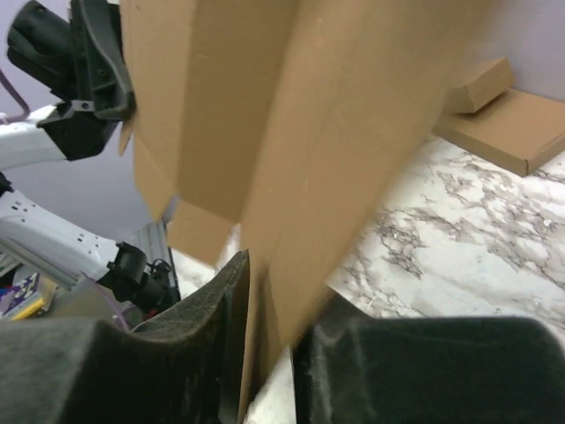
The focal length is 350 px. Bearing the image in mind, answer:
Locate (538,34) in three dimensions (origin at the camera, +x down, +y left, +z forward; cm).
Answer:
(-27.6, -39.0, 52.8)

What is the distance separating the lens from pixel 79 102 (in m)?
0.320

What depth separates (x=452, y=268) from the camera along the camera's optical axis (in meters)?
0.492

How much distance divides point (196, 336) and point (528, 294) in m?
0.490

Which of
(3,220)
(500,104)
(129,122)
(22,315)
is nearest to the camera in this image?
(129,122)

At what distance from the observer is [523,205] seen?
50.5 centimetres

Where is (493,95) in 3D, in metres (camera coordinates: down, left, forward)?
(-0.203, -0.361, 0.594)

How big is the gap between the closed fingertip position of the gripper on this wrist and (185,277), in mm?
638

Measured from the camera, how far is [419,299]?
484 millimetres

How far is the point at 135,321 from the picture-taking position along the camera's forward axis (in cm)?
71.7

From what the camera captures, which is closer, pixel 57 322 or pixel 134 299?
pixel 57 322

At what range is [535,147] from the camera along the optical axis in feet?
1.718

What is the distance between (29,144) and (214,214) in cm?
34.3

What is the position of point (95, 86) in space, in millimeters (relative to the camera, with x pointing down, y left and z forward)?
(-113, 168, 306)

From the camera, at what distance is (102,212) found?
0.894m

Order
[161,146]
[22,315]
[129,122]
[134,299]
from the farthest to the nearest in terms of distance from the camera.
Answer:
[22,315] → [134,299] → [129,122] → [161,146]

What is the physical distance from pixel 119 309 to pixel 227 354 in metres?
0.779

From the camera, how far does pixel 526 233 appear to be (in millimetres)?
476

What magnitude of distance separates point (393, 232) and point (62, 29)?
51.4cm

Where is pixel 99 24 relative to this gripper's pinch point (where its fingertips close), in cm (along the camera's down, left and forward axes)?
(-18.1, 15.3, 14.7)

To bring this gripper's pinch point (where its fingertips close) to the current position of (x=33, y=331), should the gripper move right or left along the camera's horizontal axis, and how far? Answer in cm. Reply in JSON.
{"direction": "left", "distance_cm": 1.7}

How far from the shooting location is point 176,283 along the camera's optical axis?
748 mm

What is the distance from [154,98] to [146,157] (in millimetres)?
54

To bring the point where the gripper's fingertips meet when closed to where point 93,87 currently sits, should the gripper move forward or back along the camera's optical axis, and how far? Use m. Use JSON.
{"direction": "forward", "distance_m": 0.160}

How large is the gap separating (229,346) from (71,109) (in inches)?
16.80

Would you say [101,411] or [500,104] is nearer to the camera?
[101,411]
